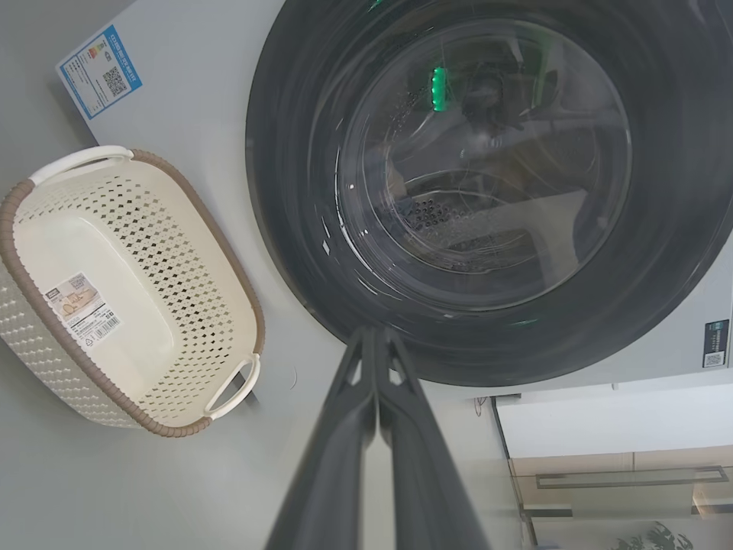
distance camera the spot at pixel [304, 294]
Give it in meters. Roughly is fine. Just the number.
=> 0.45
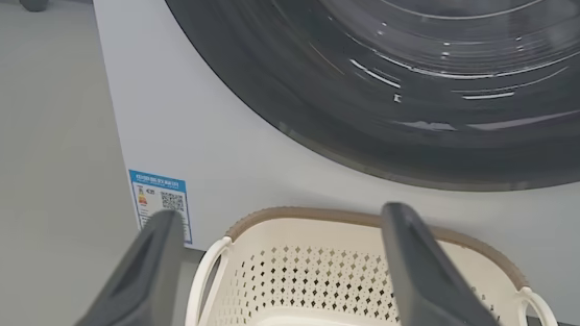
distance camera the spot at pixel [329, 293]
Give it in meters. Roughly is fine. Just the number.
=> 0.56
